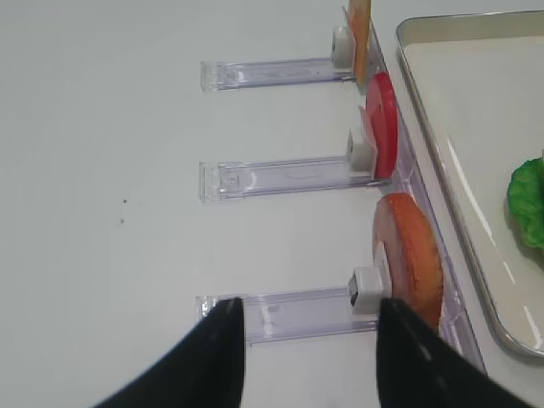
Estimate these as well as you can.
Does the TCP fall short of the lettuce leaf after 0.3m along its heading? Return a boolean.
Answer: False
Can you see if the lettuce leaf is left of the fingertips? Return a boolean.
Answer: False
